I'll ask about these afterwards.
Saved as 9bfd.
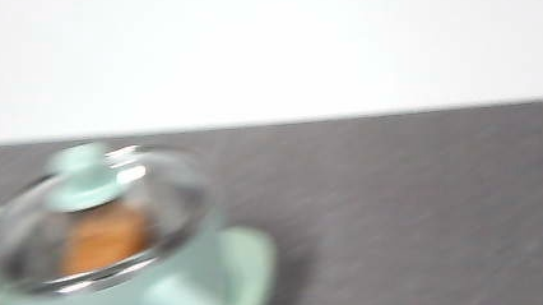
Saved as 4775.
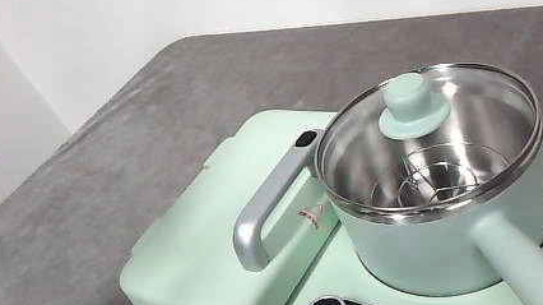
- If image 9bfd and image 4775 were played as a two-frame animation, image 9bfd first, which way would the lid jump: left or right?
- Right
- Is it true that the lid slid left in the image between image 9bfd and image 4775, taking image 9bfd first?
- No
